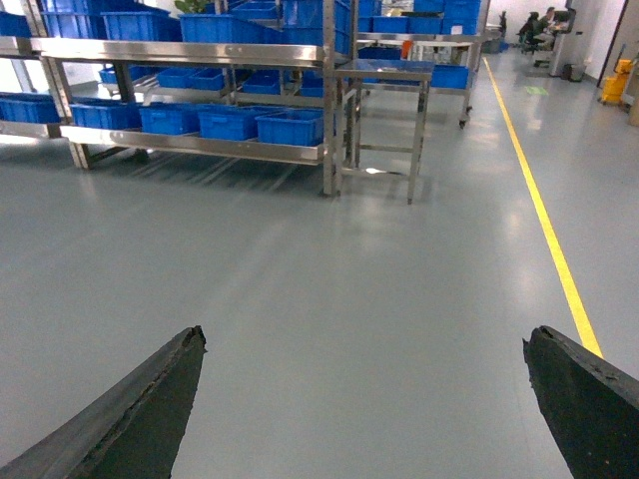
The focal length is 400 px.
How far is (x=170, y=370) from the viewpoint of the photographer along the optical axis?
0.081 meters

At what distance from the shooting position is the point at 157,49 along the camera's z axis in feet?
7.591

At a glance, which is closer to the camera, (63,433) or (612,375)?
(63,433)

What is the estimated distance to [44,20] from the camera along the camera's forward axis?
2604 mm

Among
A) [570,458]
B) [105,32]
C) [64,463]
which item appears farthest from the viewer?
[105,32]

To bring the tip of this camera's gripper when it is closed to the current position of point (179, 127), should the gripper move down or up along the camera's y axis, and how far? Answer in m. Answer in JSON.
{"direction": "up", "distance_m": 0.824}

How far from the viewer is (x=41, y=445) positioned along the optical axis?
6.3cm

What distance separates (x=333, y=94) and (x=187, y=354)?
2.523m

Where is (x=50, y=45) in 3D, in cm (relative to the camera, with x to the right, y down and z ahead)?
(-173.8, -129.3, 254.6)

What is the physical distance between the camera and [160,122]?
2655 mm

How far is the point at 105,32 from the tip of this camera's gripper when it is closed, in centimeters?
309.8

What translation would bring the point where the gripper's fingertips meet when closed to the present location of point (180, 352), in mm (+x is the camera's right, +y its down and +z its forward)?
(-40, 0, -16)

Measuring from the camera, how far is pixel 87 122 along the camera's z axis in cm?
275.1

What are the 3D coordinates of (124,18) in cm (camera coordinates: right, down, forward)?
(-115.7, -133.6, 231.5)

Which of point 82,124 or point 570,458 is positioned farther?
point 82,124

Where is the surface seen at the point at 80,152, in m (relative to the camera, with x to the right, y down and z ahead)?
(-1.822, -0.721, 2.988)

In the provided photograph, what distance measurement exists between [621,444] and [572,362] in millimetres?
16

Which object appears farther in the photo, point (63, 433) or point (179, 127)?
point (179, 127)

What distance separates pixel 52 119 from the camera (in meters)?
2.913

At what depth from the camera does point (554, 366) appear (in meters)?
0.087

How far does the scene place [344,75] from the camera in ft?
7.380

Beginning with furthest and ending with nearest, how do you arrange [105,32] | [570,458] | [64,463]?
[105,32] > [570,458] > [64,463]

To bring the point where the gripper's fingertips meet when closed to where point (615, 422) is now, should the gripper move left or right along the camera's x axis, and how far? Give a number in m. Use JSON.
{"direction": "right", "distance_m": 0.043}

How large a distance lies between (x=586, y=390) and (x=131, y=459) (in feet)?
0.281

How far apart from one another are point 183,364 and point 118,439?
2.1 cm

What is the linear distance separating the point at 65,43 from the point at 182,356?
3174 mm
